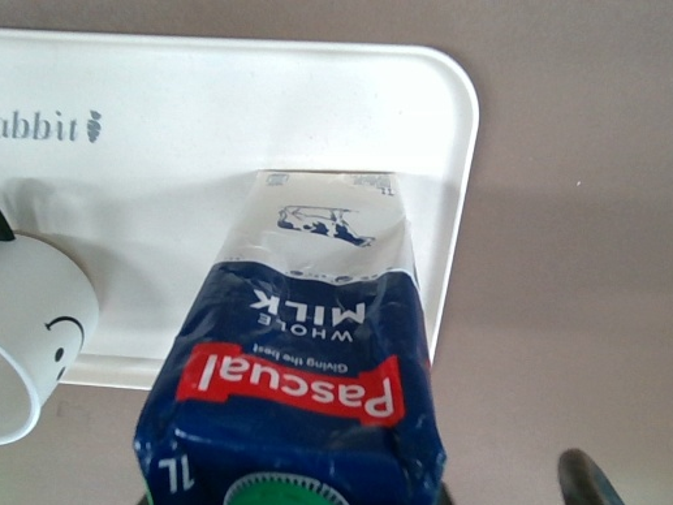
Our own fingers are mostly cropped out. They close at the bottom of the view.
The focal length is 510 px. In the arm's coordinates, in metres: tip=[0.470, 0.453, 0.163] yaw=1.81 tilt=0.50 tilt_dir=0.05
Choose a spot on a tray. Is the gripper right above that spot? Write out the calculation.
Tray: pixel (117, 149)
Going straight down, the gripper lands at: (336, 258)
Error right in the picture ≈ -0.117 m
Error up in the picture ≈ 0.064 m
Picture right, in the arm's axes = (cos(yaw), sin(yaw)) = (cos(1.81), sin(1.81)) = (-0.237, 0.972)
Picture up, in the arm's axes = (-sin(yaw), cos(yaw)) = (-0.972, -0.237)
Move = error right × picture right + error up × picture up = -0.117 × (-0.237, 0.972) + 0.064 × (-0.972, -0.237) = (-0.034, -0.129) m
Target = tip + move = (0.470, 0.453) + (-0.034, -0.129) = (0.436, 0.324) m
Length of the move = √((-0.034)² + (-0.129)²) = 0.133 m
Lined up (within 0.02 m)? 0.133 ≥ 0.02, so no
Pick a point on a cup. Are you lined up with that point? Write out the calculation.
Cup: pixel (5, 313)
Going straight down, the gripper lands at: (336, 258)
Error right in the picture ≈ -0.159 m
Error up in the picture ≈ 0.003 m
Picture right, in the arm's axes = (cos(yaw), sin(yaw)) = (cos(1.81), sin(1.81)) = (-0.237, 0.972)
Picture up, in the arm's axes = (-sin(yaw), cos(yaw)) = (-0.972, -0.237)
Move = error right × picture right + error up × picture up = -0.159 × (-0.237, 0.972) + 0.003 × (-0.972, -0.237) = (0.035, -0.155) m
Target = tip + move = (0.470, 0.453) + (0.035, -0.155) = (0.505, 0.298) m
Length of the move = √(0.035² + (-0.155)²) = 0.159 m
Lined up (within 0.02 m)? 0.159 ≥ 0.02, so no
